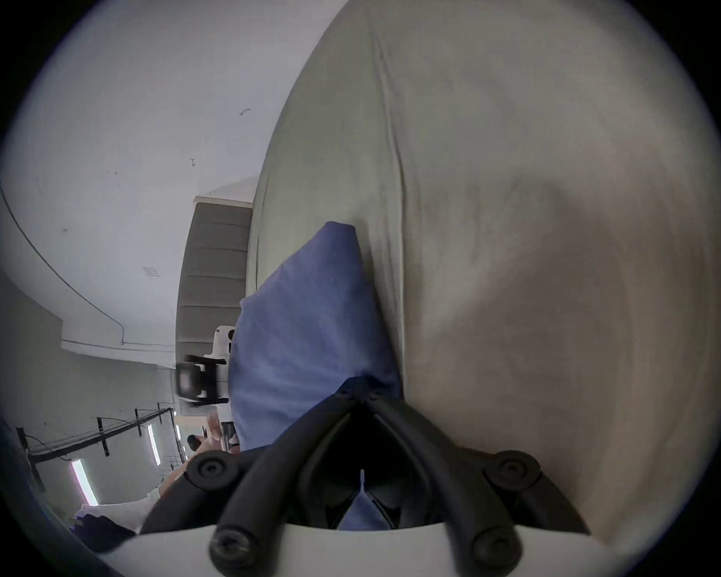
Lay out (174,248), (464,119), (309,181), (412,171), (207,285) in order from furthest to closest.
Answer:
(174,248), (207,285), (309,181), (412,171), (464,119)

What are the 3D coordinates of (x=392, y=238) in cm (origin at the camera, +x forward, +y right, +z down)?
(10.1, 1.5, -2.4)

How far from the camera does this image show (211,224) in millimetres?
994

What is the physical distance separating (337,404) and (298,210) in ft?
0.686

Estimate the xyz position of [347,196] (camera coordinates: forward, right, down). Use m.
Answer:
(0.140, -0.009, -0.062)

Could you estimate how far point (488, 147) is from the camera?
57 mm

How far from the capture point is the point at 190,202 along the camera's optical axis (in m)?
1.022

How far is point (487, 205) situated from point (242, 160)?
1229 mm

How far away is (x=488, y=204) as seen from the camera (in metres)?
0.061

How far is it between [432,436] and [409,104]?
0.147m

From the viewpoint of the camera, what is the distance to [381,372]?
0.102 m

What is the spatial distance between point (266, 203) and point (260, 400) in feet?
1.472

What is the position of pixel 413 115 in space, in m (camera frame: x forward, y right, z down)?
(0.085, 0.026, -0.086)

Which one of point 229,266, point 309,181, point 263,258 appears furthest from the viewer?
point 229,266

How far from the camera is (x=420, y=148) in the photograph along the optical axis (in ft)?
0.275

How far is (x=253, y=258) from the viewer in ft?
1.979

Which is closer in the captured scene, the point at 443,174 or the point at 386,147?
the point at 443,174

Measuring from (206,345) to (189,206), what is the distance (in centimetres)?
90.6

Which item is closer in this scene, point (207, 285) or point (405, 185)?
point (405, 185)

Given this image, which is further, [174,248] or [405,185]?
[174,248]

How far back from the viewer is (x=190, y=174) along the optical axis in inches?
33.24

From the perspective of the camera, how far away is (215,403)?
0.572ft

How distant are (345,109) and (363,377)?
207 millimetres
